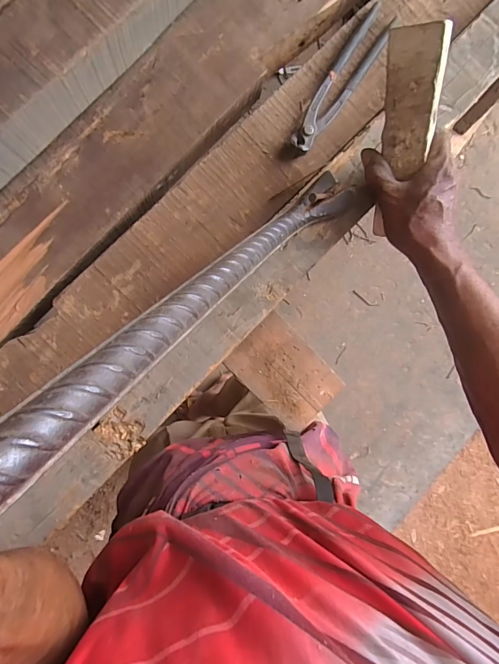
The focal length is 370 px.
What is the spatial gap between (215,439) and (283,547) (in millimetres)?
288

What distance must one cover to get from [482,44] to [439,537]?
151.7cm

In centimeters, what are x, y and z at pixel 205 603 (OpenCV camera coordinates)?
(-2.9, 17.6, 25.0)

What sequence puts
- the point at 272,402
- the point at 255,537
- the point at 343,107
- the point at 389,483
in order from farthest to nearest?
1. the point at 389,483
2. the point at 272,402
3. the point at 343,107
4. the point at 255,537

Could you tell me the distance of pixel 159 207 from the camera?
0.443 meters

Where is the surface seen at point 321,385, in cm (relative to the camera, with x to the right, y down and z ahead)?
(10.5, 7.8, 56.1)

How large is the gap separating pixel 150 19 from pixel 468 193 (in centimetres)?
132.6

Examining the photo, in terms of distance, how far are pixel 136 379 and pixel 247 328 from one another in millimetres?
238

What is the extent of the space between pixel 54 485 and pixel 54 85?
0.419 m

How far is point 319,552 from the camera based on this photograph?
29.7 centimetres

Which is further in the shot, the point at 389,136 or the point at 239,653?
the point at 389,136

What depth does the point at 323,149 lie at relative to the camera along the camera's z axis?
0.466 m

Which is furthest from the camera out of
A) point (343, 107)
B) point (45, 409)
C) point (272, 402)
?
point (272, 402)

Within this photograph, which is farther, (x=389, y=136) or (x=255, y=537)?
(x=389, y=136)

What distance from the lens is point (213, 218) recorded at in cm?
45.4

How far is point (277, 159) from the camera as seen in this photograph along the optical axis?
0.461 m

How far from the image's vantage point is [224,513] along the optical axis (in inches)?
14.06

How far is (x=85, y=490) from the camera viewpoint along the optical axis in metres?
0.409

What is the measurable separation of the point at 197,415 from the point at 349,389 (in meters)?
0.542

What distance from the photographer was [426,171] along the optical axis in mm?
370

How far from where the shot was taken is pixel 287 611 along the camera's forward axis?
0.222 meters

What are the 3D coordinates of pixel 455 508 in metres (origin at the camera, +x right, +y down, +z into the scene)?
(0.741, 0.633, 1.409)

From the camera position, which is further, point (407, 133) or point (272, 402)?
point (272, 402)
